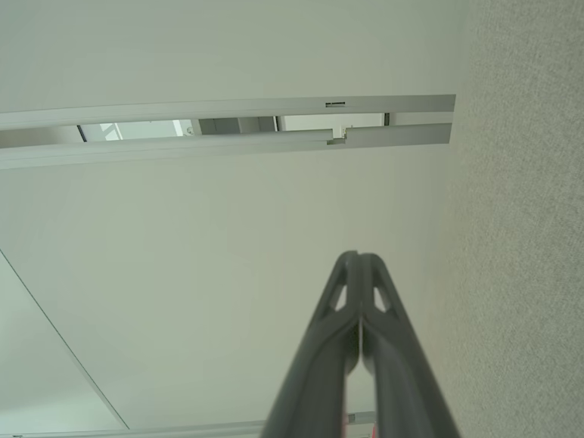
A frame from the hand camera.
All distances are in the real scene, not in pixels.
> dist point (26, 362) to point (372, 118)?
1140 mm
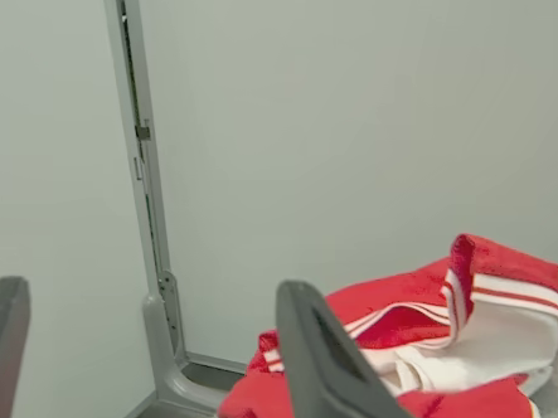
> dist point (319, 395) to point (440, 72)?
693 mm
